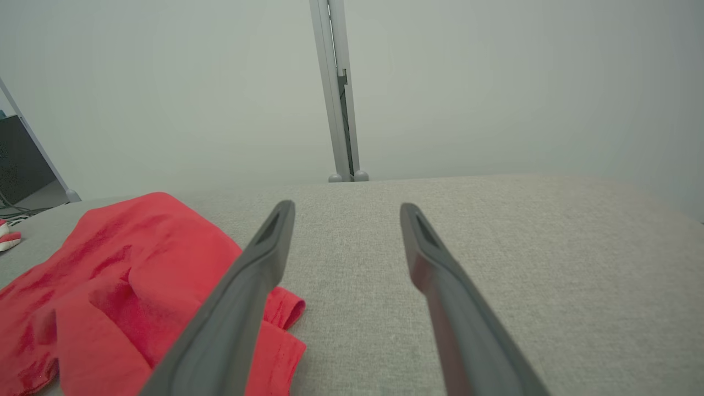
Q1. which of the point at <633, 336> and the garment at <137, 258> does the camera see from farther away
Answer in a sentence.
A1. Looking at the point at <633, 336> and the garment at <137, 258>, the one further back is the garment at <137, 258>.

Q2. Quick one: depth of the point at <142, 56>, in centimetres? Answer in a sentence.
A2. Measured from the camera, the point at <142, 56> is 63.9 centimetres away.

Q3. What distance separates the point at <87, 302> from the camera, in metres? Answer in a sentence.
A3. The distance from the camera to the point at <87, 302> is 0.193 metres.

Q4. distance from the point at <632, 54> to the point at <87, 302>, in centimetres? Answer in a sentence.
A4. Measured point to point, the point at <632, 54> and the point at <87, 302> are 91.7 centimetres apart.

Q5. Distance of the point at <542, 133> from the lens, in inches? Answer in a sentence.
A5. In this image, the depth of the point at <542, 133> is roughly 24.4 inches.

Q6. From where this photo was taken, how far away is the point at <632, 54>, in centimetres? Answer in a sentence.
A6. The distance from the camera to the point at <632, 54> is 51.2 centimetres.

